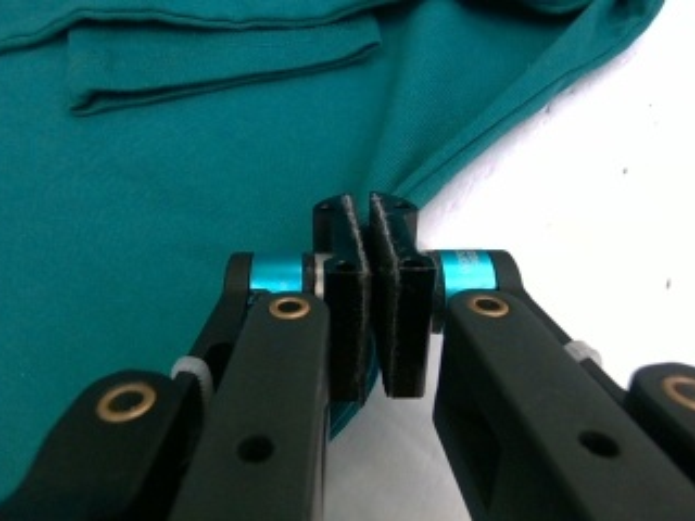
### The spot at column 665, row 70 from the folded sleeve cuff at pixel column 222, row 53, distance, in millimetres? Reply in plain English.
~140 mm

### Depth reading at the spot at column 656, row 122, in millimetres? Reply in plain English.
The depth is 138 mm.

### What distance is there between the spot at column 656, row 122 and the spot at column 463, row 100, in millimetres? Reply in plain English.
My estimate is 55 mm.

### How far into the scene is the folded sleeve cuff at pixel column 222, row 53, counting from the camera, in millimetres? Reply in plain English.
It's about 159 mm away.

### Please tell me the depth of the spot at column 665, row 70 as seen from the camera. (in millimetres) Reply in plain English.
It's roughly 147 mm from the lens.

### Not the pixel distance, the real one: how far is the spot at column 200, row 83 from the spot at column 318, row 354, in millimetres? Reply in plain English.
They're about 125 mm apart.

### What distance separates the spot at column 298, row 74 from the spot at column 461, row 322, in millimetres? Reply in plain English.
Straight line: 116 mm.

